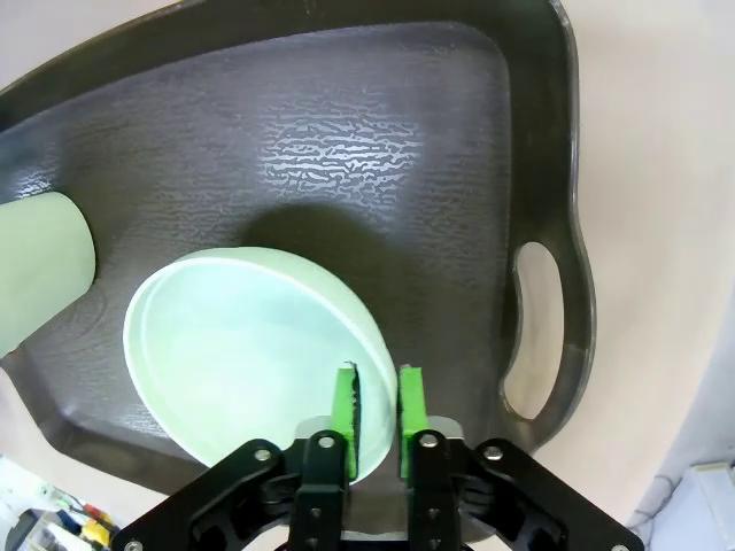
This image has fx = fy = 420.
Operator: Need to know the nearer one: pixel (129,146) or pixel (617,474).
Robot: pixel (129,146)
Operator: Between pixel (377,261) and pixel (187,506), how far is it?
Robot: approx. 123 millimeters
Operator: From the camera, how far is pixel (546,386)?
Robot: approx. 173 millimeters
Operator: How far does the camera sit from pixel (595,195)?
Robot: approx. 153 millimeters
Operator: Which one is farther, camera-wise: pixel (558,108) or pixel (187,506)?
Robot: pixel (558,108)
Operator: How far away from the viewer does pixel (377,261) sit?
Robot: approx. 178 millimeters
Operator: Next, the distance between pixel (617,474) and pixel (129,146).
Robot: approx. 340 millimeters
